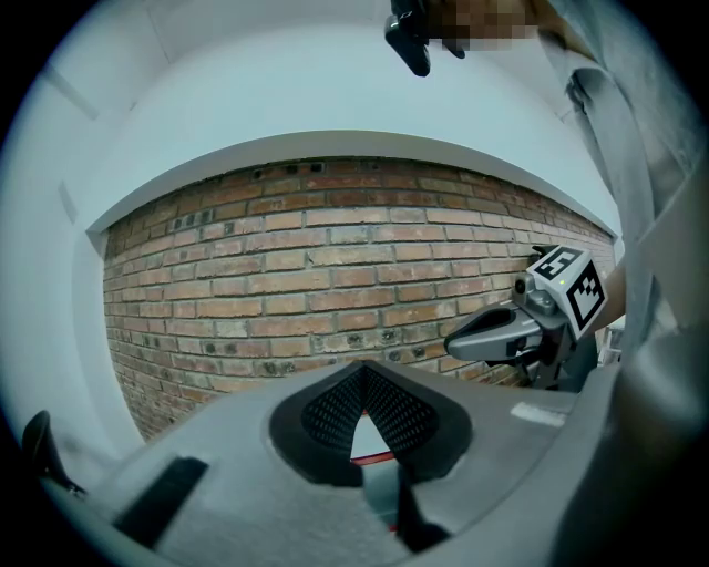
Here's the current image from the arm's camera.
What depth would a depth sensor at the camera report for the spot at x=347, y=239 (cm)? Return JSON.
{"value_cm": 45.6}
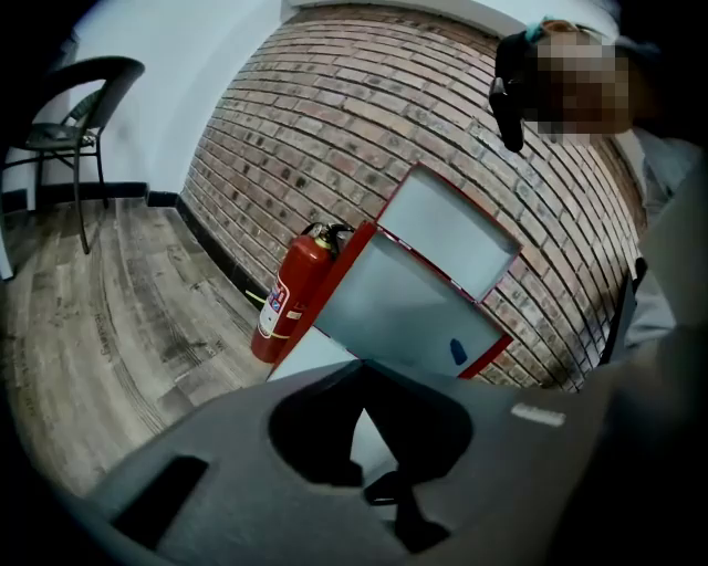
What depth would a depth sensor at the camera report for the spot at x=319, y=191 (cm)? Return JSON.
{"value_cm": 46.1}
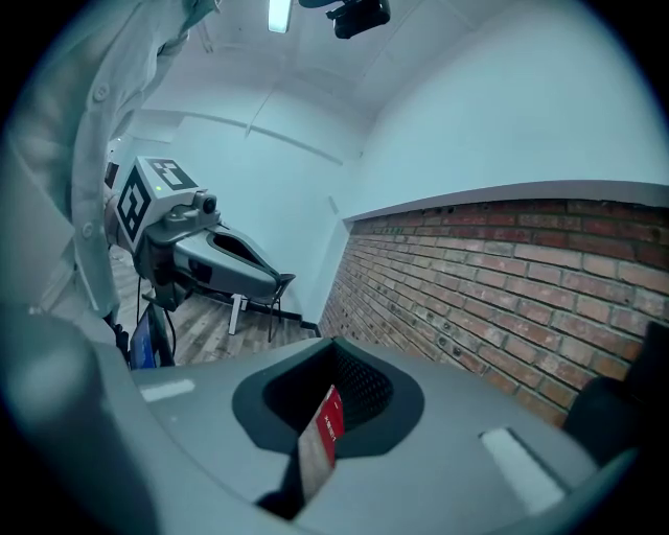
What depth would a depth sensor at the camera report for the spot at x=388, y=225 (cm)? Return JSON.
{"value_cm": 117.0}
